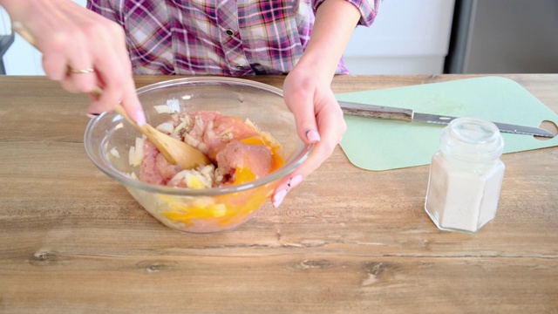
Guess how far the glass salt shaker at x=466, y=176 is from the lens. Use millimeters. 859 millimeters
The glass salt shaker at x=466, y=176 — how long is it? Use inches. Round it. 4 inches
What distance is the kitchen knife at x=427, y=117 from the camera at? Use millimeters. 1075 millimeters
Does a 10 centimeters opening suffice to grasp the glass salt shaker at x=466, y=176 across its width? yes
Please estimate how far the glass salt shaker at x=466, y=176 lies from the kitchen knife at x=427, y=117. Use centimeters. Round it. 23 centimeters
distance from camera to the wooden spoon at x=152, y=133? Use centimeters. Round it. 88 centimeters
